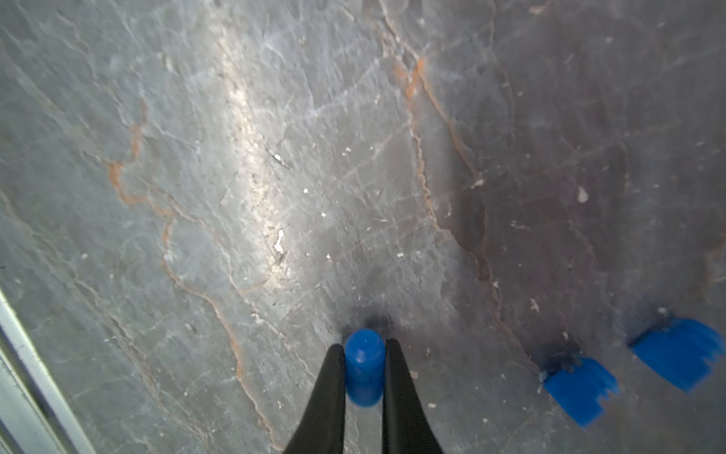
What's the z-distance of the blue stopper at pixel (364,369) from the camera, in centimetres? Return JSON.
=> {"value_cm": 8.3}
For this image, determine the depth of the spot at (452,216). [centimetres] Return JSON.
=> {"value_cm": 8.7}
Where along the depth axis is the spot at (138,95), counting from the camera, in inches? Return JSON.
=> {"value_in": 3.1}
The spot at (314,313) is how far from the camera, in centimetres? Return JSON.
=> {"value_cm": 10.0}
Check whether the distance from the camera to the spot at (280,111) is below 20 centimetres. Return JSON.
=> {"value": true}
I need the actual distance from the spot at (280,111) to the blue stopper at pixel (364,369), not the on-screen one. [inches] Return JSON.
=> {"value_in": 3.2}
